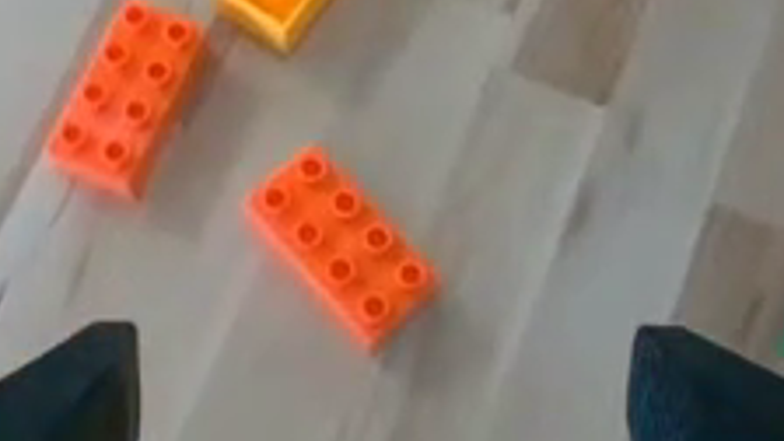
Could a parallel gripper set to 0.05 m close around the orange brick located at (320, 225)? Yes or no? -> yes
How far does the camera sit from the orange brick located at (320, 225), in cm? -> 37.3 cm
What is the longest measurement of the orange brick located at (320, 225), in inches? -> 2.5 in
